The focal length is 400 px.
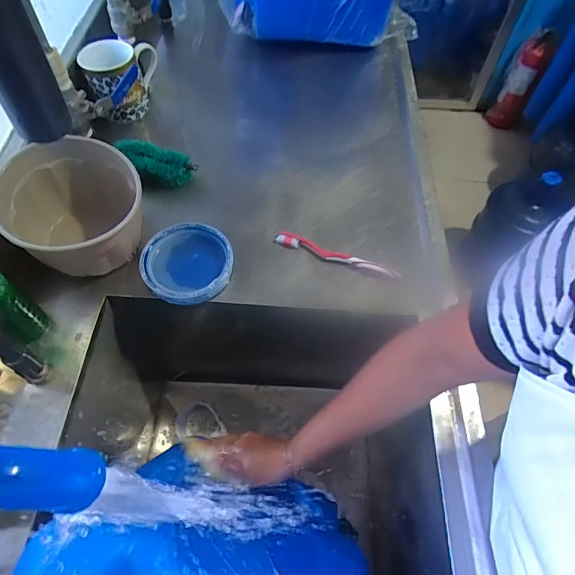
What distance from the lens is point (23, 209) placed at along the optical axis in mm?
530

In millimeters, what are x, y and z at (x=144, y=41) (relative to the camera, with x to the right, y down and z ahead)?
(-248, -424, 690)

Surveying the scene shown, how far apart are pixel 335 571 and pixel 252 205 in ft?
1.62

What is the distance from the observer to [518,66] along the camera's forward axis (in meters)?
2.14

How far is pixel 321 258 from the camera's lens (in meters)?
0.59

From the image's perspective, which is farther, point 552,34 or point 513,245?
point 552,34

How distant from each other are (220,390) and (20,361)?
0.46m

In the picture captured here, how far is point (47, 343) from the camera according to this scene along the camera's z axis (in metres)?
0.52

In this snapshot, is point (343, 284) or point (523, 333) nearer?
point (523, 333)

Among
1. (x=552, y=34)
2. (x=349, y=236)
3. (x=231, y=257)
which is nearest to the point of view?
(x=231, y=257)

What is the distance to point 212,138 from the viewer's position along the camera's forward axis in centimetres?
95.9

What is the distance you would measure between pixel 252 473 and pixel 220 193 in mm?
420

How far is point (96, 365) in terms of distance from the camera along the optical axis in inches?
21.23

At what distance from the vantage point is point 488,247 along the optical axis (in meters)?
1.33

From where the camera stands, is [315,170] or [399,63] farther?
[399,63]

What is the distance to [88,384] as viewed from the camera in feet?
1.70

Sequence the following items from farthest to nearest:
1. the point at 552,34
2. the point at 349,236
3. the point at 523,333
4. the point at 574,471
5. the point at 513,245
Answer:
the point at 552,34 > the point at 513,245 > the point at 349,236 > the point at 523,333 > the point at 574,471

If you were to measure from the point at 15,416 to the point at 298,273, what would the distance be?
1.256 feet

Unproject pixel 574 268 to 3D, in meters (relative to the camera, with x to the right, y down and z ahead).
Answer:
(0.170, -0.011, 0.237)

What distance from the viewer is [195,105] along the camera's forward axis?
935 mm

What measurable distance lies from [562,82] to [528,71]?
216mm

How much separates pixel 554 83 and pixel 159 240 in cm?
232.1

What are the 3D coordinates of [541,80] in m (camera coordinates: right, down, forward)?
(1.336, -1.087, 2.100)
